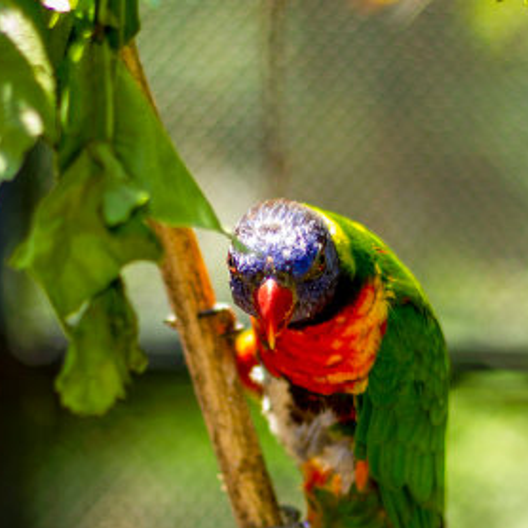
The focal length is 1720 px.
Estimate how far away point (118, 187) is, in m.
0.637
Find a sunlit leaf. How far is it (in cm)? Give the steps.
Pixel: (86, 232)
Edge pixels: (54, 308), (118, 162)
Apparent span = √((118 - 54)² + (308 - 162)²) = 159 px
Real span ≈ 6.0 cm
Depth = focal length · real span / apparent span = 1720 · 6.0 / 159 = 64.9 cm
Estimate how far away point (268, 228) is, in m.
0.968
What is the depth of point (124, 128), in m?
0.654
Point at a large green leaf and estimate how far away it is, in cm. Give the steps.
Pixel: (128, 133)
Edge pixels: (67, 57), (217, 230)
Apparent span = √((217 - 67)² + (230 - 57)²) = 229 px
Real span ≈ 8.7 cm
Depth = focal length · real span / apparent span = 1720 · 8.7 / 229 = 65.3 cm
